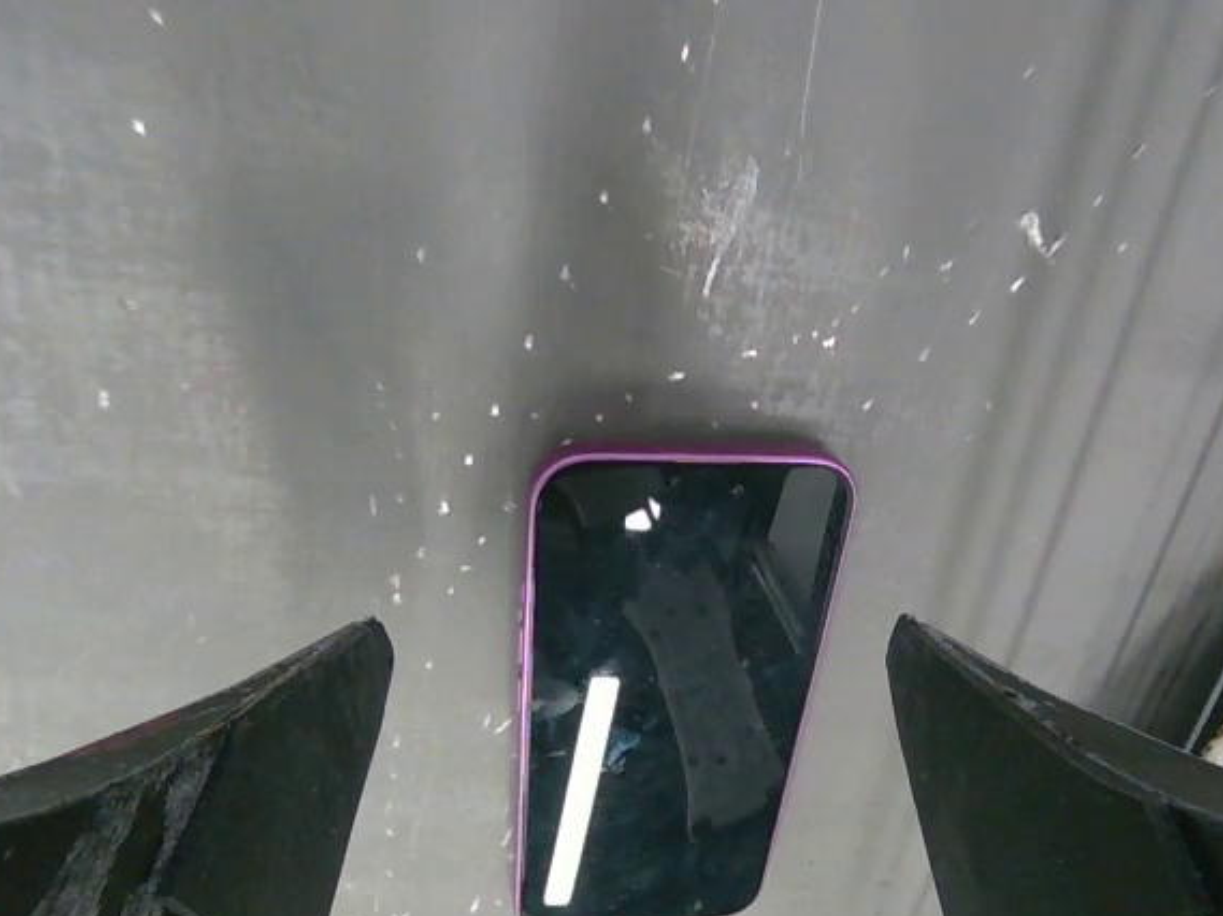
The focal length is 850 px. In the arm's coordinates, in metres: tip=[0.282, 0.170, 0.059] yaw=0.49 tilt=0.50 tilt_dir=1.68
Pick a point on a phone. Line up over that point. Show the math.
Phone: pixel (682, 568)
Going straight down, the gripper lands at: (608, 556)
Offset right in the picture ≈ 0.016 m
Offset up in the picture ≈ -0.005 m
Picture right, in the arm's axes = (cos(yaw), sin(yaw)) = (cos(0.49), sin(0.49)) = (0.882, 0.471)
Picture up, in the arm's axes = (-sin(yaw), cos(yaw)) = (-0.471, 0.882)
Move = offset right × picture right + offset up × picture up = 0.016 × (0.882, 0.471) + (-0.005) × (-0.471, 0.882) = (0.016, 0.003) m
Target = tip + move = (0.282, 0.170) + (0.016, 0.003) = (0.298, 0.173) m
Distance to move = √(0.016² + 0.003²) = 0.016 m
Lined up to begin with (within 0.02 m)? 0.016 < 0.02, so yes
